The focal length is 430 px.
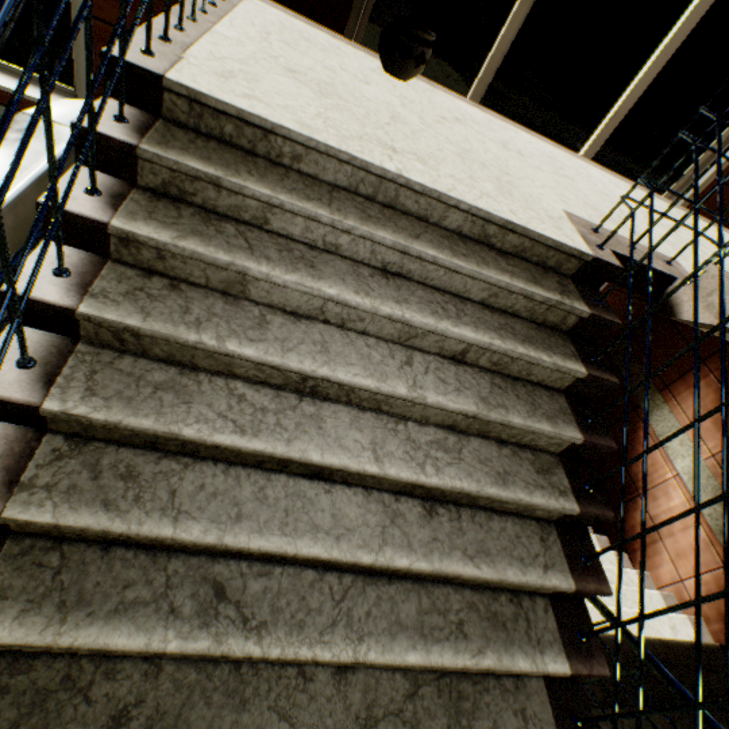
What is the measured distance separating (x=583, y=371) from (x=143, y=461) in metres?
2.07

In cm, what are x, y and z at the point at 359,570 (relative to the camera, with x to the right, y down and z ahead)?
(-2, 85, 181)

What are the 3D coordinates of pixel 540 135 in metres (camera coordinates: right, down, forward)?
(1.78, -2.33, 4.37)

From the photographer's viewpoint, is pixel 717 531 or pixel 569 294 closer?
pixel 569 294

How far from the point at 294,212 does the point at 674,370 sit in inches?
220

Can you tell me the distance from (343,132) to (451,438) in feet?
5.14

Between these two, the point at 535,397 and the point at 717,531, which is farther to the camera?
the point at 717,531

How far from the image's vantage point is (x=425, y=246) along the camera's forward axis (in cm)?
205

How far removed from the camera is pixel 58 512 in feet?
4.51

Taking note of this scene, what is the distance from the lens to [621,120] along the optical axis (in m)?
4.29

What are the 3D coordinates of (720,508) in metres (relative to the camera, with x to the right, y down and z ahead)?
(3.75, 1.51, 4.64)

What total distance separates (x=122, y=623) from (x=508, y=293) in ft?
6.93

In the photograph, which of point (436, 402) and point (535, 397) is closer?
point (436, 402)

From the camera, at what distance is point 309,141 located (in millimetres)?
1896

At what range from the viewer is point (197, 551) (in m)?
1.61

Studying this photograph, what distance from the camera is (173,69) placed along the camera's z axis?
1.78 m

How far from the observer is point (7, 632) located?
1.28 metres

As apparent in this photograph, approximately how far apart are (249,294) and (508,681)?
2053mm

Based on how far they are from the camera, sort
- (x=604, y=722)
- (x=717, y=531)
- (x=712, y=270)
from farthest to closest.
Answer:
(x=717, y=531) > (x=604, y=722) > (x=712, y=270)

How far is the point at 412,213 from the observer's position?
2.20m

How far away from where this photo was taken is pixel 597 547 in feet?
18.4

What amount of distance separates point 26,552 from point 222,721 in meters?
0.87

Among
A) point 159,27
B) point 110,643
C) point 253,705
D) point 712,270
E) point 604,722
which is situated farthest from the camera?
point 604,722
